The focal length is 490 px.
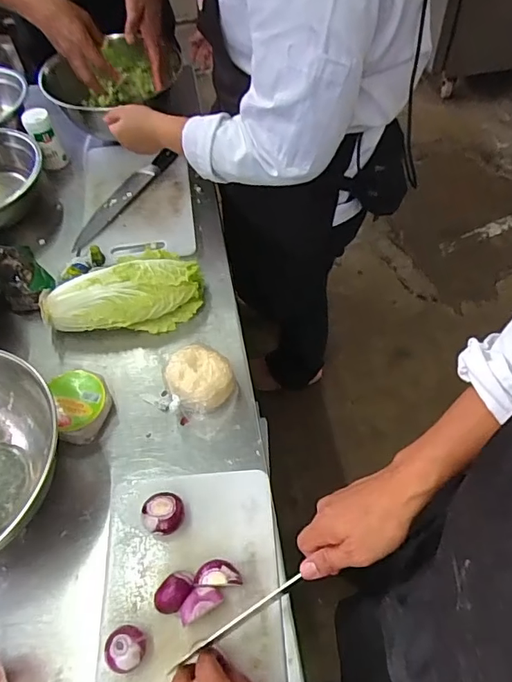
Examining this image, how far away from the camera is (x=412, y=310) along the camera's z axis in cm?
174.9

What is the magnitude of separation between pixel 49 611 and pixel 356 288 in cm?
146.7

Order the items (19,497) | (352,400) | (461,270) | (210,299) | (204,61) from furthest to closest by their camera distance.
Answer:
(461,270) > (352,400) > (204,61) > (210,299) > (19,497)

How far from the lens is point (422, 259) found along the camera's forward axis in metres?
1.85

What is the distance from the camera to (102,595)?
0.56 metres

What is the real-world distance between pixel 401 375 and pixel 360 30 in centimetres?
119.6

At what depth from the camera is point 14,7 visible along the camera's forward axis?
38.39 inches

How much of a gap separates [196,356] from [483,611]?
484mm

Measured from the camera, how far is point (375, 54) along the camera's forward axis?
0.64m

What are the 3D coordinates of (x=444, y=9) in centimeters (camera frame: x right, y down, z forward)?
(85.2, -150.0, 221.6)

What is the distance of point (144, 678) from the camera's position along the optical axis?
0.52m

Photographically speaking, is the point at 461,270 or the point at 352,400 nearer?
the point at 352,400

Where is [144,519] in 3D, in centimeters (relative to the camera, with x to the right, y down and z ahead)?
(-13.0, 20.9, 57.4)

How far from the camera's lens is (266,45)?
60.3 centimetres

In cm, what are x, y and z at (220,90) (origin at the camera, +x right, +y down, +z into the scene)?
(-5.9, -41.6, 81.3)

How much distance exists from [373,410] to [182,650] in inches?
44.80

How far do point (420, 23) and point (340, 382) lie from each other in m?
1.10

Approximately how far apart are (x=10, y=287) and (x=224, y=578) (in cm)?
57.5

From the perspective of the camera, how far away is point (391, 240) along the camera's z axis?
6.607ft

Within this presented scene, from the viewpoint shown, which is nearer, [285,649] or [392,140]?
[285,649]

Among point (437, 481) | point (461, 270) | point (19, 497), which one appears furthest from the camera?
point (461, 270)

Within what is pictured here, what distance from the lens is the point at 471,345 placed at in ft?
1.46

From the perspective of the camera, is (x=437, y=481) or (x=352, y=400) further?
(x=352, y=400)
